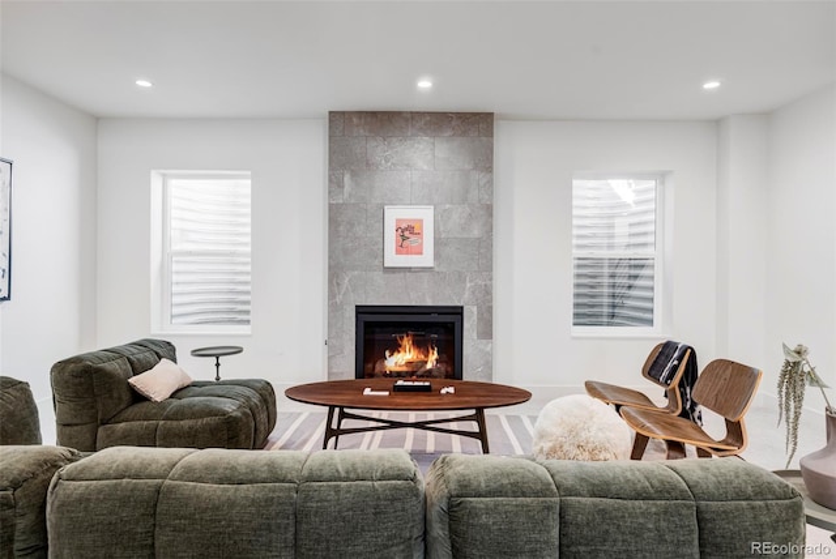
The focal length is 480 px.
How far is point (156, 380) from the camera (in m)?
2.934
